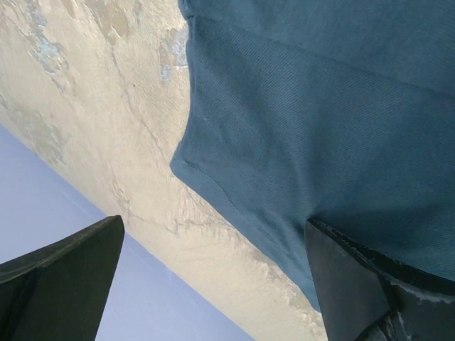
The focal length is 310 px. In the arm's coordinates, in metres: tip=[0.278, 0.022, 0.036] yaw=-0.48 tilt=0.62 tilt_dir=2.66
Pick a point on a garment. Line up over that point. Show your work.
Garment: pixel (356, 129)
Going straight down, the gripper lands at: (239, 193)
Gap right in the image ≈ 0.042 m
Gap up in the image ≈ 0.060 m
Image right, in the arm's axes = (cos(yaw), sin(yaw)) = (cos(-0.48), sin(-0.48)) = (0.887, -0.462)
Image up, in the arm's axes = (-sin(yaw), cos(yaw)) = (0.462, 0.887)
Move = gap right × image right + gap up × image up = 0.042 × (0.887, -0.462) + 0.060 × (0.462, 0.887) = (0.065, 0.034) m
Goal = tip + move = (0.278, 0.022) + (0.065, 0.034) = (0.343, 0.056) m
Distance to move = √(0.065² + 0.034²) = 0.073 m
Lined up before moving (within 0.02 m)? 0.073 ≥ 0.02, so no
